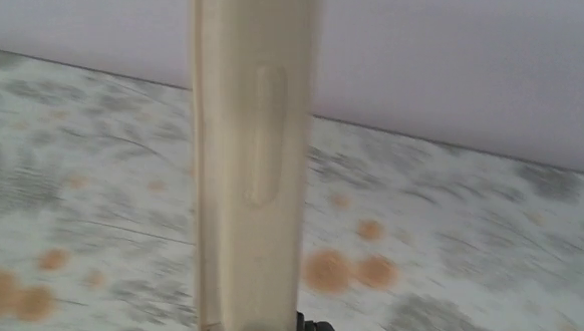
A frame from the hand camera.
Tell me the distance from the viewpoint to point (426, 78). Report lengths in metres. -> About 0.378 m.
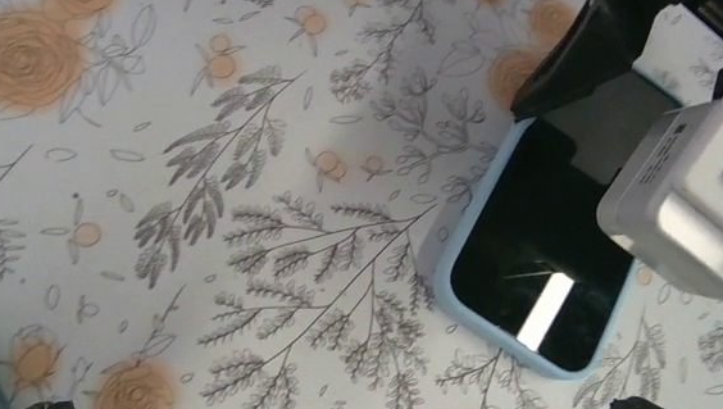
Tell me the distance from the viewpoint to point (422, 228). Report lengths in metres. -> About 0.237 m.
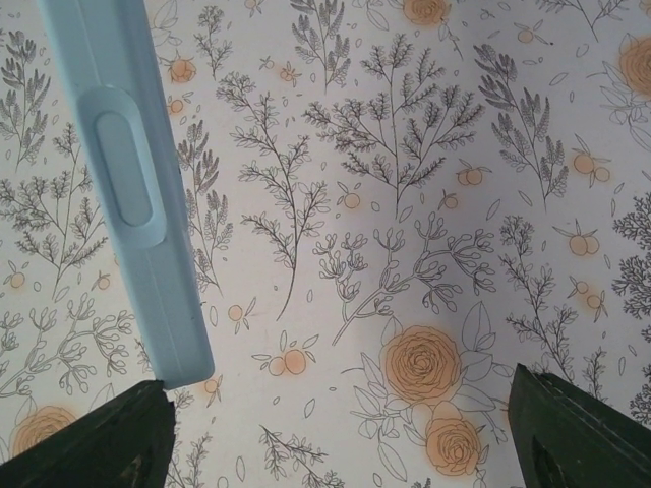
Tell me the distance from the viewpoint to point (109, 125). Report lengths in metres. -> About 0.066 m.
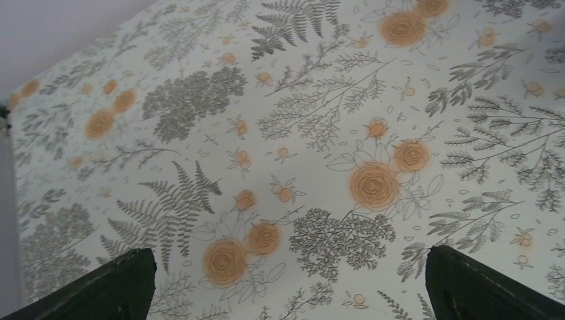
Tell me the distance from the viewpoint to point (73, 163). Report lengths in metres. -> About 0.337 m.
